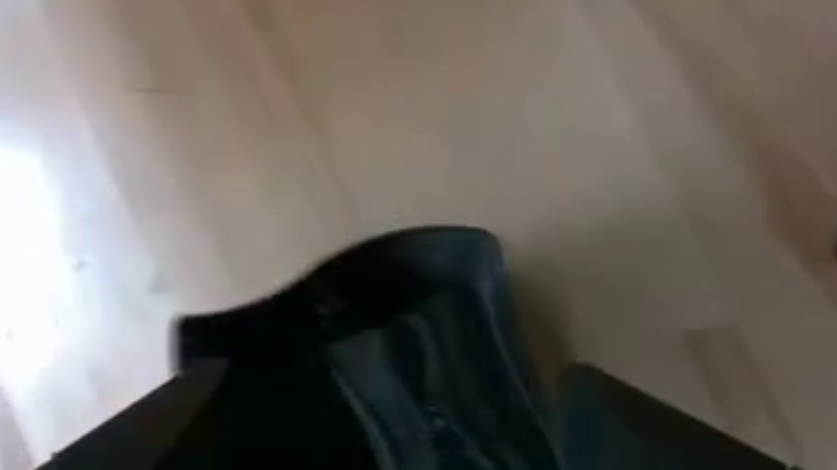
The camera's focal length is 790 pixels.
Input: How far is the small glossy black dish at x=405, y=434 beyond where the jaws currently end, along the gripper axis? Report lengths in centimetres. Answer in JSON.
Output: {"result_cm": 6.4}
Input: Is moving up or moving down in the wrist cam view what aims the gripper at the small glossy black dish at x=405, y=434? Answer in JSON.
Output: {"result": "down"}
